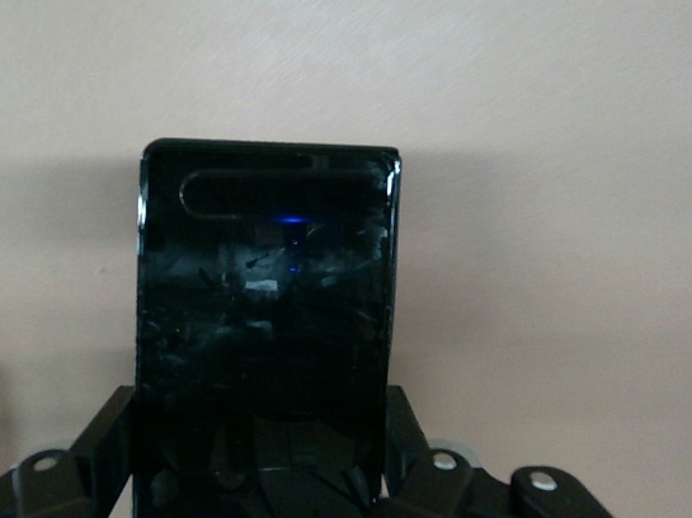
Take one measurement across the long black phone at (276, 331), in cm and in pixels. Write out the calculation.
Real size: about 6.7 cm
Endpoints: (138, 327), (390, 336)
Apparent size = sqrt((390 - 138)^2 + (336 - 327)^2) = 252 px
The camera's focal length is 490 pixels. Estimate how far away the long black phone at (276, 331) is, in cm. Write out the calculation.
Distance from the camera = focal length * real size / apparent size = 490 * 6.7 / 252 = 13.0 cm
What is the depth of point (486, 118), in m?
0.172
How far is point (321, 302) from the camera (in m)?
0.130
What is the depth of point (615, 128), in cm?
17.2
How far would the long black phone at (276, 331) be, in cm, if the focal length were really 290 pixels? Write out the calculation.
Distance from the camera = focal length * real size / apparent size = 290 * 6.7 / 252 = 7.7 cm
